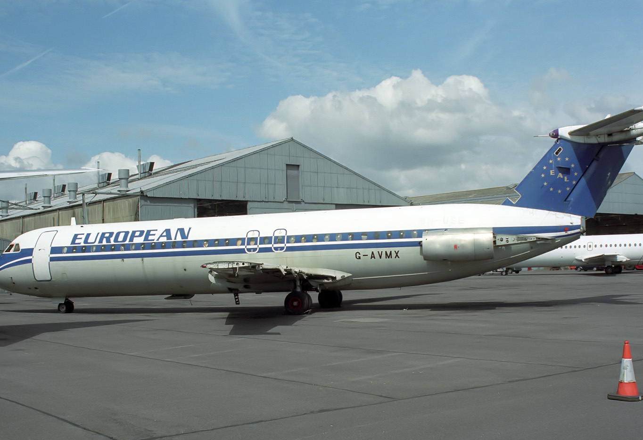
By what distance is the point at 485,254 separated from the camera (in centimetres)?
1829

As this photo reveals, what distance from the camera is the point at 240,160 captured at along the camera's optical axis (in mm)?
40451

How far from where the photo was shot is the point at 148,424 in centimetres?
653

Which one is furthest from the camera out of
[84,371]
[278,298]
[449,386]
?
[278,298]

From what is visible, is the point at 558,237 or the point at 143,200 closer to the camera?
the point at 558,237

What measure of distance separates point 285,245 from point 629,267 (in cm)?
3960

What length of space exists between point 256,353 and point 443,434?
6.29m

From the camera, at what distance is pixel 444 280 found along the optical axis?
19.4 m

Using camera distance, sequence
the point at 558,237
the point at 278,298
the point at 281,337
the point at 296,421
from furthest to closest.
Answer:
the point at 278,298
the point at 558,237
the point at 281,337
the point at 296,421

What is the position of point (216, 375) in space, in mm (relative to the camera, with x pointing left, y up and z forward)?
(1657, -2450, 9339)

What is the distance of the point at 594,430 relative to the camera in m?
5.59

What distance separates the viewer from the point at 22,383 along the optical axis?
9.13m

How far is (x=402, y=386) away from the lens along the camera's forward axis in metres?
8.09

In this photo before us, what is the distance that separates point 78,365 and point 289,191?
1258 inches

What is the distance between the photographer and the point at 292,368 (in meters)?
9.80

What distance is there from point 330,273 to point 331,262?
47 centimetres

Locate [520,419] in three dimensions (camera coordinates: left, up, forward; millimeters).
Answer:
(-2084, -2086, 6108)

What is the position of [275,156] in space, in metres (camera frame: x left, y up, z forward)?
(3.28, 4.51, 41.60)

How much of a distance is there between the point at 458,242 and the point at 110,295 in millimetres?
13030

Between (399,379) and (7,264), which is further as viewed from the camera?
(7,264)

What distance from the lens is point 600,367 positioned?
29.0 ft

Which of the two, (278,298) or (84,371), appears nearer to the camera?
(84,371)

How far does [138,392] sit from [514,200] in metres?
15.0
